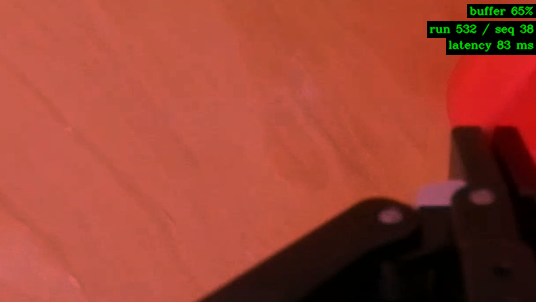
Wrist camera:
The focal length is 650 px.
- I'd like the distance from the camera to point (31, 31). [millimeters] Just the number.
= 262
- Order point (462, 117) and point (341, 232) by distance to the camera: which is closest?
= point (341, 232)
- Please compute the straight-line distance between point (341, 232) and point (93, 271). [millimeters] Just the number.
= 213
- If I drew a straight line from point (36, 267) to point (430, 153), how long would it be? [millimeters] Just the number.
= 179
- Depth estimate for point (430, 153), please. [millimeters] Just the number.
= 281
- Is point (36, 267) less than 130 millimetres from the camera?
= No.
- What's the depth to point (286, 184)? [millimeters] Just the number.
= 288
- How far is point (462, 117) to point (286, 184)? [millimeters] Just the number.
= 101
